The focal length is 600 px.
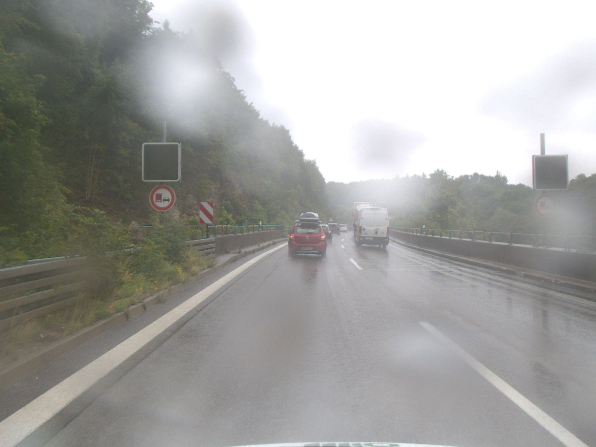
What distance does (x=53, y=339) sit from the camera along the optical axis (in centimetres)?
743

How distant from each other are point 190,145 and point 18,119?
513 cm

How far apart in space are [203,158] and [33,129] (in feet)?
16.7

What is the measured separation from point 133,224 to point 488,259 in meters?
11.2

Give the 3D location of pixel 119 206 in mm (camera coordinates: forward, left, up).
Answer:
(17506, 5130, 479)

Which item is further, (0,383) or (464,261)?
(464,261)

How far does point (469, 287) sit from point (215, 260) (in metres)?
8.32

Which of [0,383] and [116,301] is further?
[116,301]

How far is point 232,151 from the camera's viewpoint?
59.2 ft

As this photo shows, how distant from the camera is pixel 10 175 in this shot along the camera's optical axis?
13241 mm

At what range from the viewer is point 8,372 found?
5855 mm

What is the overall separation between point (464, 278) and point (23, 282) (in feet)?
50.0

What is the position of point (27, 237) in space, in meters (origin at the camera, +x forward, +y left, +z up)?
(13.95, 6.17, -0.30)

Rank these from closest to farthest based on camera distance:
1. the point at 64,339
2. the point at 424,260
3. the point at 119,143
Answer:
the point at 64,339
the point at 119,143
the point at 424,260

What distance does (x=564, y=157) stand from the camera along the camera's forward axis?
20.9m

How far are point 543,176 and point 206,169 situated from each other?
10.2m

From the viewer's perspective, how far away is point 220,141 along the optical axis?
59.0ft

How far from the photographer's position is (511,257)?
63.6ft

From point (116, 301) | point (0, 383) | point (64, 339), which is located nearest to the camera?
point (0, 383)

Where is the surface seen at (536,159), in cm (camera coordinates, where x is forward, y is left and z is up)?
(1899, -765, 195)

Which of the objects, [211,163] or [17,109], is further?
[211,163]

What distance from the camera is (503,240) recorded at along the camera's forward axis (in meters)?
19.5

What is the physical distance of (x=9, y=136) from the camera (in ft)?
41.4
